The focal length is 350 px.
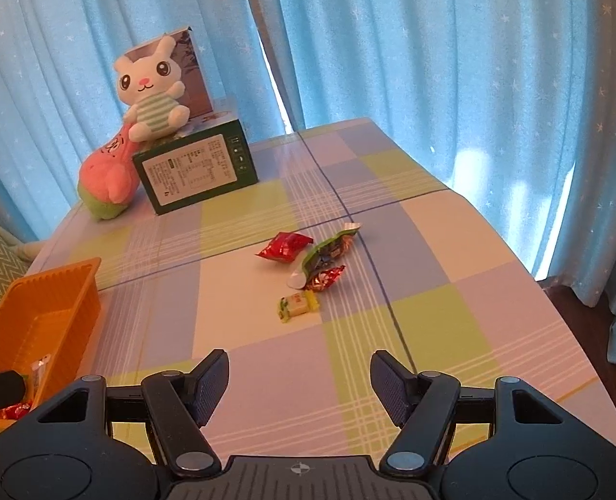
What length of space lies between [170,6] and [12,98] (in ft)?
2.267

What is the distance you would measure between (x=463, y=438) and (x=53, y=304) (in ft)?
1.914

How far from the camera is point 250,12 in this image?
2.237 ft

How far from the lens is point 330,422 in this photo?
11.26 inches

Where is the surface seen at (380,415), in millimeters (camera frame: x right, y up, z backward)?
(63, -140, -282)

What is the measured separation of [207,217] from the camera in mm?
594

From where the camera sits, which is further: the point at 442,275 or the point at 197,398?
the point at 442,275

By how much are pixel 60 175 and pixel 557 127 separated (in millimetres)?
1582

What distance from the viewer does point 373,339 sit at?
34.8cm

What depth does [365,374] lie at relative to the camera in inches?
12.49

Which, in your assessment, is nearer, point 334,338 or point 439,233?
point 334,338

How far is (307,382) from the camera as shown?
12.70 inches

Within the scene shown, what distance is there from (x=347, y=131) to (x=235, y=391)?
24.69 inches

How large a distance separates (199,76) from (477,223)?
1.852 ft

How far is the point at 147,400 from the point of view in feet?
0.250

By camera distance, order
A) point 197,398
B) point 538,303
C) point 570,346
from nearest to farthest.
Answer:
point 197,398
point 570,346
point 538,303

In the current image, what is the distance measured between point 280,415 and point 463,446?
163mm

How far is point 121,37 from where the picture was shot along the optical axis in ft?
2.499

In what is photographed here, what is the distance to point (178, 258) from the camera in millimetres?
521

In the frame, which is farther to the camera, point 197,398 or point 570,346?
point 570,346

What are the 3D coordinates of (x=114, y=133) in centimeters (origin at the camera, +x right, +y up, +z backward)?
(-56.0, 35.1, -90.8)

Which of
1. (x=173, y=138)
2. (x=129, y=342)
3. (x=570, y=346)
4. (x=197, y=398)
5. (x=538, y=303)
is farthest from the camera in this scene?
(x=173, y=138)

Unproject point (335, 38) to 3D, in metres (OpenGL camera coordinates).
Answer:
(0.069, 0.516, -0.769)
